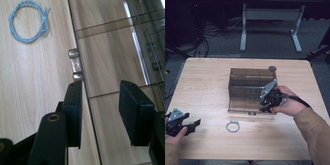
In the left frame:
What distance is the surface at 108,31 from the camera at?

20.2 cm

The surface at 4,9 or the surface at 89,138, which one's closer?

The surface at 89,138

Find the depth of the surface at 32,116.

18.1 cm

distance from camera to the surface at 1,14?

20.9 cm

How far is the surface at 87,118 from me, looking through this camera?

18.0 cm

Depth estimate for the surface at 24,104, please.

18.4 cm

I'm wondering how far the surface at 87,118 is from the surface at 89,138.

2.4 cm

